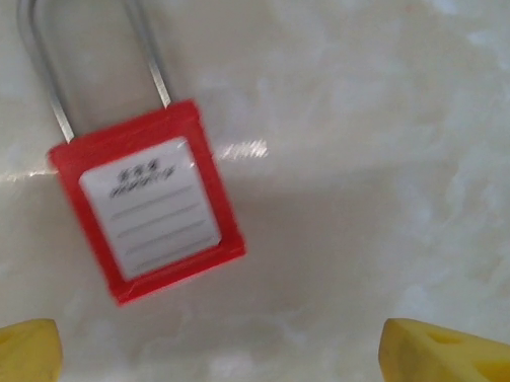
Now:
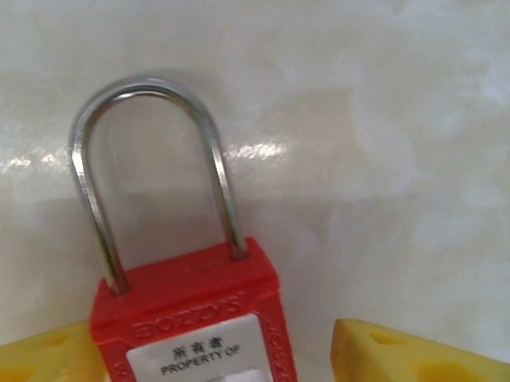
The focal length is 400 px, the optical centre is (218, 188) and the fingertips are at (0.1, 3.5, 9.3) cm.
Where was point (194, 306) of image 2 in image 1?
[131, 131]
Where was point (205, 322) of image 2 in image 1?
[142, 145]
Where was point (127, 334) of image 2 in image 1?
[80, 159]
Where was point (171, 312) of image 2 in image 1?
[113, 138]
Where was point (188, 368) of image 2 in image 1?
[133, 190]
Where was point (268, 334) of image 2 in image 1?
[196, 155]
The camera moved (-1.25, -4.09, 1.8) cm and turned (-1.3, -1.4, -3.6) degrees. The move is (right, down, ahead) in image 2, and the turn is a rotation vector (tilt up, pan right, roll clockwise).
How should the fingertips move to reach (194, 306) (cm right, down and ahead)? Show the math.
Match in image 1: (131, 131)
Lens distortion: small
With the camera's turn undone = (131, 131) rotated by (1.3, 1.4, 3.6) degrees = (145, 117)
Disparity in y = 117 - 306 = -189 px
Pixels from centre = 117 - 188 = -71 px
Depth = (focal length × move down - pixels from centre × move ahead) / disparity = (400 × (-4.09) - (-71) × 1.8) / (-189) = (-1636 - (-127.8)) / (-189) = -1508.2 / (-189) = 8.0 cm
Right of the camera = (x - centre x) × depth / focal length = (194 - 218) × 8.0 / 400 = -0.5 cm
Down from the camera = (y - centre y) × depth / focal length = (306 - 188) × 8.0 / 400 = 2.4 cm
From the fingertips = (right, down, depth) - fingertips = (-0.5, 2.4, 8.0) - (0.1, 3.5, 9.3) = (-0.6, -1.1, -1.3) cm
Between the fingers? maybe
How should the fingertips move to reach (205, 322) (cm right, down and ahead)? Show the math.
Match in image 1: (142, 145)
Lens distortion: small
With the camera's turn undone = (142, 145) rotated by (1.3, 1.4, 3.6) degrees = (155, 132)
Disparity in y = 132 - 322 = -190 px
Pixels from centre = 132 - 188 = -56 px
Depth = (focal length × move down - pixels from centre × move ahead) / disparity = (400 × (-4.09) - (-56) × 1.8) / (-190) = (-1636 - (-100.8)) / (-190) = -1535.2 / (-190) = 8.1 cm
Right of the camera = (x - centre x) × depth / focal length = (205 - 218) × 8.1 / 400 = -0.3 cm
Down from the camera = (y - centre y) × depth / focal length = (322 - 188) × 8.1 / 400 = 2.7 cm
From the fingertips = (right, down, depth) - fingertips = (-0.3, 2.7, 8.1) - (0.1, 3.5, 9.3) = (-0.4, -0.8, -1.2) cm
Between the fingers? maybe
